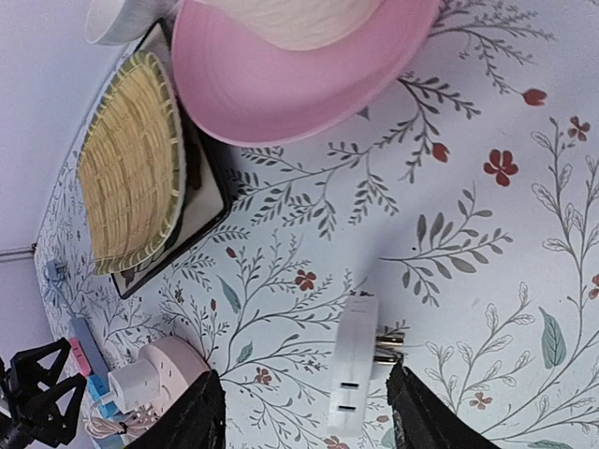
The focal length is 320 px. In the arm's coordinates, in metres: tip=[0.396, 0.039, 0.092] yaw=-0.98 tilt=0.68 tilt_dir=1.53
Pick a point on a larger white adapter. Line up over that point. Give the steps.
Larger white adapter: pixel (357, 332)
Where the gripper would land: (349, 347)
Gap right in the picture ≈ 0.002 m
Gap up in the picture ≈ 0.005 m
Picture right, in the arm's axes = (cos(yaw), sin(yaw)) = (cos(-0.98), sin(-0.98)) = (0.557, -0.830)
Picture up, in the arm's axes = (-sin(yaw), cos(yaw)) = (0.830, 0.557)
Move = gap right × picture right + gap up × picture up = 0.002 × (0.557, -0.830) + 0.005 × (0.830, 0.557) = (0.005, 0.001) m
Goal = tip + move = (0.396, 0.039) + (0.005, 0.001) = (0.401, 0.040) m
Distance to move = √(0.005² + 0.001²) = 0.005 m
Lined up before moving (within 0.02 m)? 0.005 < 0.02, so yes
